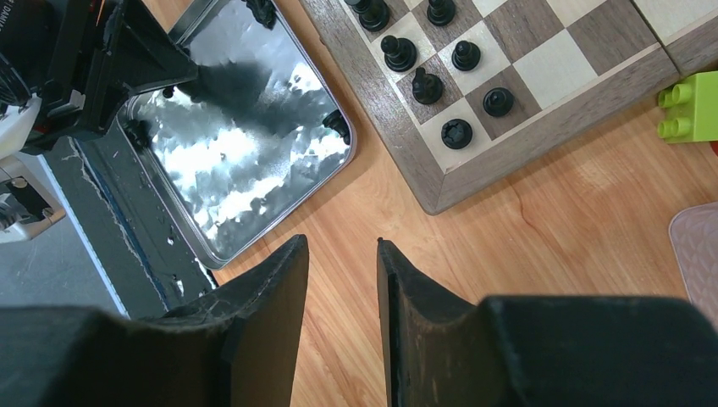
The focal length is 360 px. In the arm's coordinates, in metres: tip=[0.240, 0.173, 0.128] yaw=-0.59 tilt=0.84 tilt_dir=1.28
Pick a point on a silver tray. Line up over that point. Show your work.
Silver tray: pixel (245, 154)
Where the gripper would land: (401, 212)
Error right in the picture ≈ -0.127 m
Error up in the picture ≈ 0.044 m
Picture right, in the arm's axes = (cos(yaw), sin(yaw)) = (cos(-0.59), sin(-0.59)) = (0.831, -0.556)
Picture up, in the arm's axes = (-sin(yaw), cos(yaw)) = (0.556, 0.831)
Move = error right · picture right + error up · picture up = -0.127 · (0.831, -0.556) + 0.044 · (0.556, 0.831) = (-0.081, 0.107) m
Goal = tip + move = (0.240, 0.173) + (-0.081, 0.107) = (0.159, 0.280) m
Distance to move = √((-0.081)² + 0.107²) = 0.134 m
Lined up before the move (within 0.02 m)? 0.134 ≥ 0.02, so no
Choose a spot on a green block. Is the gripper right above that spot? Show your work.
Green block: pixel (689, 99)
Where the gripper would land: (401, 212)
Error right in the picture ≈ 0.147 m
Error up in the picture ≈ 0.062 m
Picture right, in the arm's axes = (cos(yaw), sin(yaw)) = (cos(-0.59), sin(-0.59)) = (0.831, -0.556)
Picture up, in the arm's axes = (-sin(yaw), cos(yaw)) = (0.556, 0.831)
Move = error right · picture right + error up · picture up = 0.147 · (0.831, -0.556) + 0.062 · (0.556, 0.831) = (0.157, -0.030) m
Goal = tip + move = (0.240, 0.173) + (0.157, -0.030) = (0.397, 0.143) m
Distance to move = √(0.157² + (-0.030)²) = 0.160 m
Lined up (within 0.02 m)? 0.160 ≥ 0.02, so no
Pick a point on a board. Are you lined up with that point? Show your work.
Board: pixel (574, 54)
Where the gripper would land: (401, 212)
Error right in the picture ≈ 0.099 m
Error up in the picture ≈ 0.089 m
Picture right, in the arm's axes = (cos(yaw), sin(yaw)) = (cos(-0.59), sin(-0.59)) = (0.831, -0.556)
Picture up, in the arm's axes = (-sin(yaw), cos(yaw)) = (0.556, 0.831)
Move = error right · picture right + error up · picture up = 0.099 · (0.831, -0.556) + 0.089 · (0.556, 0.831) = (0.132, 0.019) m
Goal = tip + move = (0.240, 0.173) + (0.132, 0.019) = (0.372, 0.192) m
Distance to move = √(0.132² + 0.019²) = 0.133 m
Lined up (within 0.02 m)? 0.133 ≥ 0.02, so no
